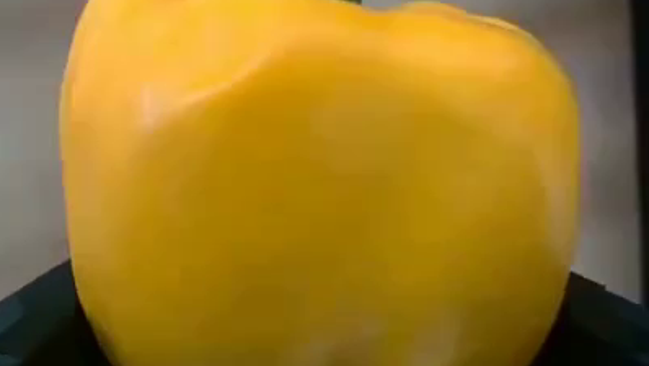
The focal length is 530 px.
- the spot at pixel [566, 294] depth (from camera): 0.08 metres
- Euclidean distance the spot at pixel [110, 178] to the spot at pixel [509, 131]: 0.05 metres
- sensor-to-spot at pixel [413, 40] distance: 0.06 metres
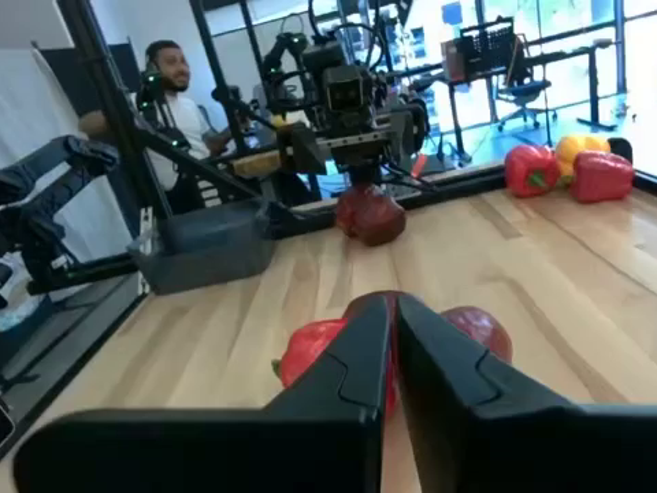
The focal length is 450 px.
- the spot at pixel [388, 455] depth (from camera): 0.30 metres
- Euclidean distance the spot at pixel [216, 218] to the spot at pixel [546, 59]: 3.88 metres
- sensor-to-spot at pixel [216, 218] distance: 0.75 metres
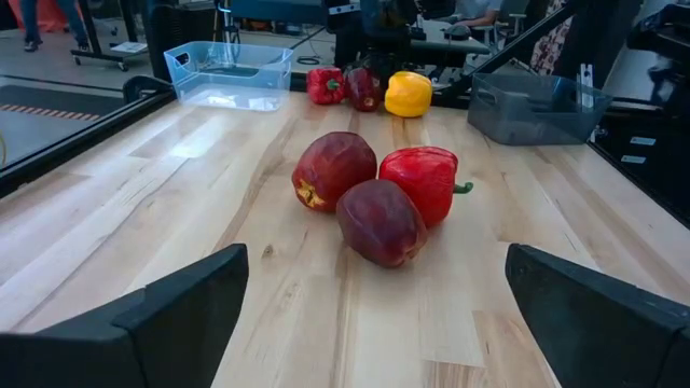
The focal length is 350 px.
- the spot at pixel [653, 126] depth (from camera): 0.70 metres
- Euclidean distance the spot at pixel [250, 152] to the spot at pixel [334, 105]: 0.25 metres
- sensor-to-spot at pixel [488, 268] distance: 0.31 metres
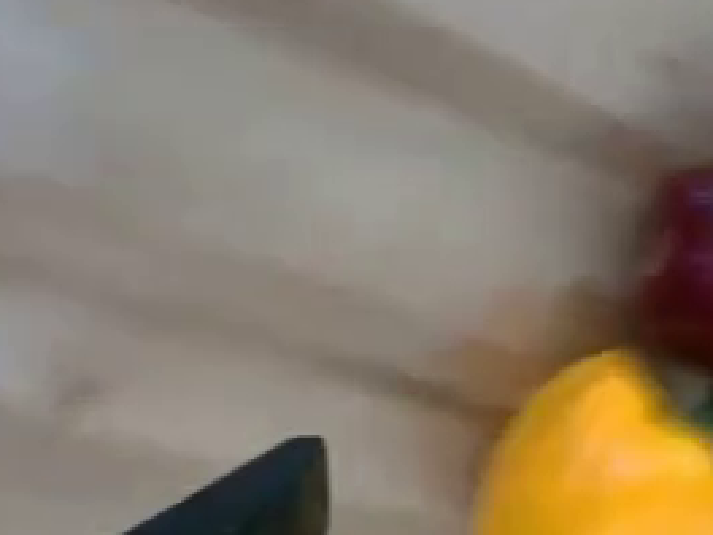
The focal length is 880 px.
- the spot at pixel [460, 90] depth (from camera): 0.23 metres
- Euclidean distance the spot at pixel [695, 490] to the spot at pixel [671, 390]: 0.06 metres
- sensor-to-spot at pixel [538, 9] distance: 0.23 metres
